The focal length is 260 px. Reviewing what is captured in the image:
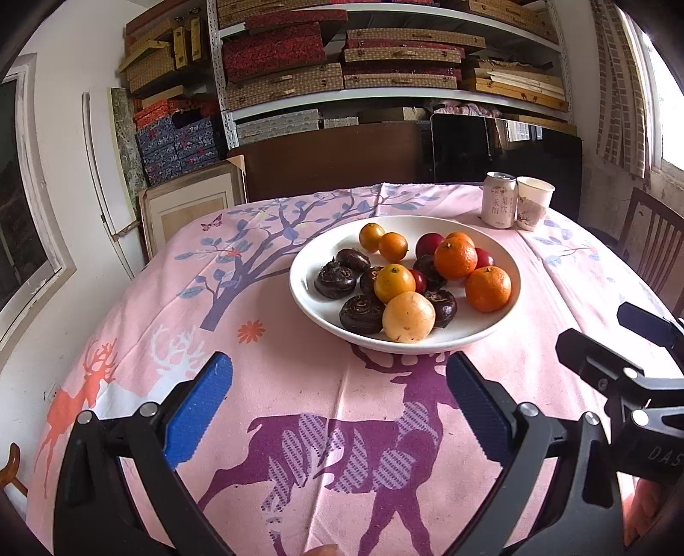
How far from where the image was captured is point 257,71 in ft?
2.622

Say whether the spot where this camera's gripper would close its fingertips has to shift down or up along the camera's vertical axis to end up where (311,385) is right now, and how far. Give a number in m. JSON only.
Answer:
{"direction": "down", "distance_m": 0.050}

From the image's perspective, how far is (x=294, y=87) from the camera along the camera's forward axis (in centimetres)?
90.1

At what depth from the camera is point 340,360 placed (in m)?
0.219

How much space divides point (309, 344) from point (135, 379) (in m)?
0.197

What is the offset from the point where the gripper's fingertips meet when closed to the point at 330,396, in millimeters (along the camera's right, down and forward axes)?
(-6, 55, 62)

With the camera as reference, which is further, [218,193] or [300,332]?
[218,193]

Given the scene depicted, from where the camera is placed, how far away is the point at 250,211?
557mm

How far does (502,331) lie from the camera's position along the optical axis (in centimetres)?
21.8

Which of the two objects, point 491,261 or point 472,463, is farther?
point 491,261

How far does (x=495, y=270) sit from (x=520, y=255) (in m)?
0.157

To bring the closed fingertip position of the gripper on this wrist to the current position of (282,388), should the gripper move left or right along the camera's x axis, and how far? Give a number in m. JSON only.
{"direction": "left", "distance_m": 0.046}

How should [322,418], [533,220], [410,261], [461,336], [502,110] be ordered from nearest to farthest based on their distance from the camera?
[322,418], [461,336], [410,261], [533,220], [502,110]

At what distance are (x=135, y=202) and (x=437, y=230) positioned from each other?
151.8 cm

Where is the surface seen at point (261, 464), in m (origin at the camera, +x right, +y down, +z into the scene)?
(-0.054, 0.129, 0.147)

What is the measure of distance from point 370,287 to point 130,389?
27.8 cm

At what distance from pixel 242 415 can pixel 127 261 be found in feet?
4.549

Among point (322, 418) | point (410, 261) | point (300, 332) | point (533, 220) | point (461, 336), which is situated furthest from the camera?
point (533, 220)

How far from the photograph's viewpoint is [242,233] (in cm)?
48.0

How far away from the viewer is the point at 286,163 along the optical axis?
42.96 inches

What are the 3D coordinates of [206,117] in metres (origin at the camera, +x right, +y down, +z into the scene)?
(-0.664, -0.823, 1.015)

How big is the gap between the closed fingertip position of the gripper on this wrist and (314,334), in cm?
12.1

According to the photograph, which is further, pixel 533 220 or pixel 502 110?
pixel 502 110

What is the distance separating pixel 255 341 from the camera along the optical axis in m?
0.248

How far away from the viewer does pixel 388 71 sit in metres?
0.902

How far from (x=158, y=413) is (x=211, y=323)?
0.237 m

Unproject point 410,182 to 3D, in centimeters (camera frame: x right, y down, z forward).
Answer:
(32.8, -45.0, 110.9)
